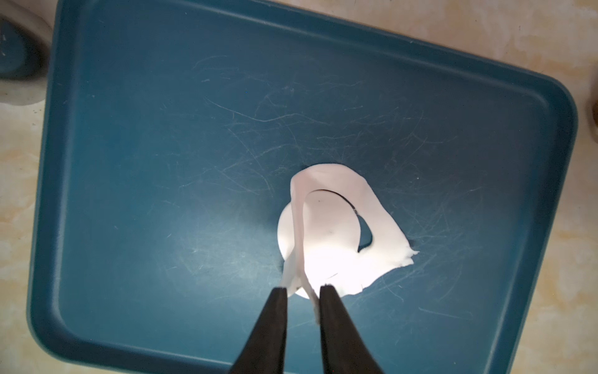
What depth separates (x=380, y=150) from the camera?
0.161 meters

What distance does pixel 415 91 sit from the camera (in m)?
0.161

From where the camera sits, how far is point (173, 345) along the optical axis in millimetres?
166

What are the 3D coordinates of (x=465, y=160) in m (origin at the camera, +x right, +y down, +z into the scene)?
(0.131, -0.017, 0.166)

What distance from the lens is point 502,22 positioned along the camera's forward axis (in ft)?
0.544

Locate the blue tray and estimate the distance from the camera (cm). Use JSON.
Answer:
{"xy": [162, 146], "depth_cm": 15.4}

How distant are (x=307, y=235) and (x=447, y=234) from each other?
0.113 m

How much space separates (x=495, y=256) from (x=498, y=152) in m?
0.080

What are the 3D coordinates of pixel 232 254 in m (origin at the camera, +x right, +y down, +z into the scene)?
(-0.053, 0.051, 0.161)

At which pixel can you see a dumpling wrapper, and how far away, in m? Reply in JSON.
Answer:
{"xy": [327, 232], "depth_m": 0.159}

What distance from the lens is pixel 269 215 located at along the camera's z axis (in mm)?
160

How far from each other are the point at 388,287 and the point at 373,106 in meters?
0.135

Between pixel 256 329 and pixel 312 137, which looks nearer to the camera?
pixel 256 329

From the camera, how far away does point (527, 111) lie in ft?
0.546

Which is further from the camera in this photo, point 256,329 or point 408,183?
point 408,183

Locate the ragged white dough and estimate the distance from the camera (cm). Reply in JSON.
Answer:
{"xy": [382, 232], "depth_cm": 16.3}

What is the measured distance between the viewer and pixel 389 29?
0.163m

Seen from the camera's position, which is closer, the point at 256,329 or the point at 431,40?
the point at 256,329

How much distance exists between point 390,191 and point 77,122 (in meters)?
0.238

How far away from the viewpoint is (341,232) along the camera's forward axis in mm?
160
